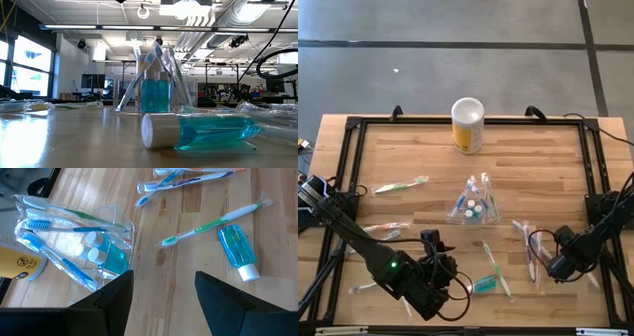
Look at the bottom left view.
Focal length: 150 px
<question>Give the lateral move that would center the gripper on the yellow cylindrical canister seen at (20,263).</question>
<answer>left: 32.8 cm</answer>
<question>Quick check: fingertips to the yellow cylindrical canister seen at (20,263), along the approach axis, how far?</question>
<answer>23.9 cm</answer>
